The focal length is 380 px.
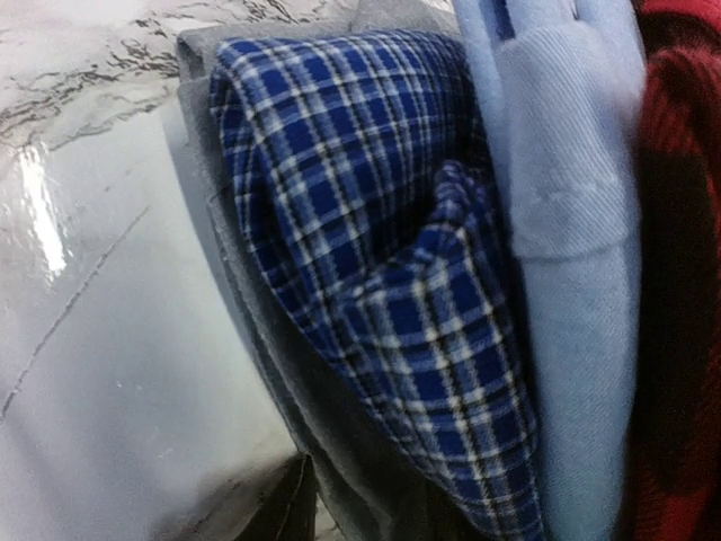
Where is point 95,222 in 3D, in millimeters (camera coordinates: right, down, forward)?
(-59, -12, 67)

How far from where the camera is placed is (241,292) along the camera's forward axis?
0.08m

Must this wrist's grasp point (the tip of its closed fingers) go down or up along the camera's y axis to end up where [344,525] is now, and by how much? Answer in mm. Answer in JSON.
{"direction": "down", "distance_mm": 23}

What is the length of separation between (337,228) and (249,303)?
0.04 metres

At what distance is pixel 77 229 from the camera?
64 millimetres

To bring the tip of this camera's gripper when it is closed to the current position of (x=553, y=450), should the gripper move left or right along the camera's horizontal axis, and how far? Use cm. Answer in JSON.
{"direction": "right", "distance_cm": 3.0}

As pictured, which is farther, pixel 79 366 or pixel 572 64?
pixel 79 366

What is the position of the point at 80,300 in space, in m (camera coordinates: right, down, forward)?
(-0.060, 0.005, 0.064)

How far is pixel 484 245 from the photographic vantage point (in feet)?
0.18

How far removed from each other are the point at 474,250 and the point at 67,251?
79 millimetres

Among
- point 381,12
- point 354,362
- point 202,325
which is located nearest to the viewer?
point 354,362

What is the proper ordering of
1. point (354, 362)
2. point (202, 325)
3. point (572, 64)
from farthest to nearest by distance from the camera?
point (202, 325) > point (354, 362) > point (572, 64)

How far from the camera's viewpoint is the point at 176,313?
3.08 inches

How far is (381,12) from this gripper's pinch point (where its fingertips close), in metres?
0.15

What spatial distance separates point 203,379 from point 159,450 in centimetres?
2.0

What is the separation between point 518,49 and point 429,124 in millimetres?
24

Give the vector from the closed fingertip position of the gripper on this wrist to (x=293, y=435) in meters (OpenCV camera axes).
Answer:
(-0.021, -0.011, 0.002)

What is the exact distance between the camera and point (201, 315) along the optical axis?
0.269ft

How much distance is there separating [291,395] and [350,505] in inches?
1.62

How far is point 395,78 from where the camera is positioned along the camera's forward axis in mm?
62

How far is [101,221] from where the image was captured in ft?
0.22

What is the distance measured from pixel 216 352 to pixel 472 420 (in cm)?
6.0

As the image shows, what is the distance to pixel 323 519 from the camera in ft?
0.32

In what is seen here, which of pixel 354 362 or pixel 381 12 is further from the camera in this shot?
pixel 381 12

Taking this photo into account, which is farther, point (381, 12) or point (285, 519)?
point (381, 12)

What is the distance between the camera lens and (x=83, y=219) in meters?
0.07

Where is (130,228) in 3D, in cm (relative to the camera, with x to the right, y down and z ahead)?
(-5.2, -1.1, 7.2)
